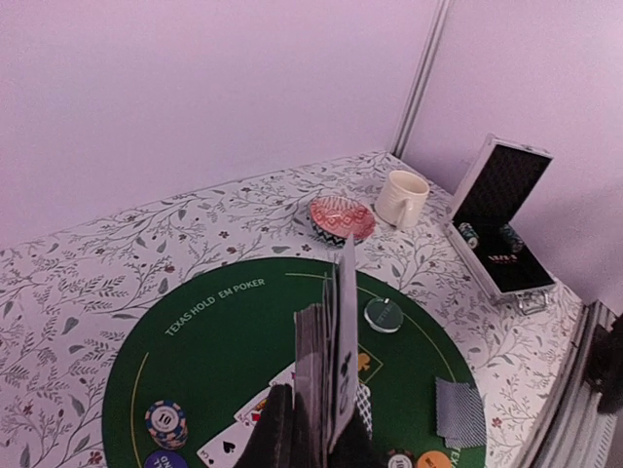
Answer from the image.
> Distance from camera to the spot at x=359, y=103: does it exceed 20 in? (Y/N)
Y
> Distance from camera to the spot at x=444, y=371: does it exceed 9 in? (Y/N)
Y
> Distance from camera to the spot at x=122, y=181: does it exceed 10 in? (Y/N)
Y
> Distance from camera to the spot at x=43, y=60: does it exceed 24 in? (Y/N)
N
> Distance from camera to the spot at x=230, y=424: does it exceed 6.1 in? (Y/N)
Y
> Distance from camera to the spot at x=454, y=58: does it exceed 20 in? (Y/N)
Y
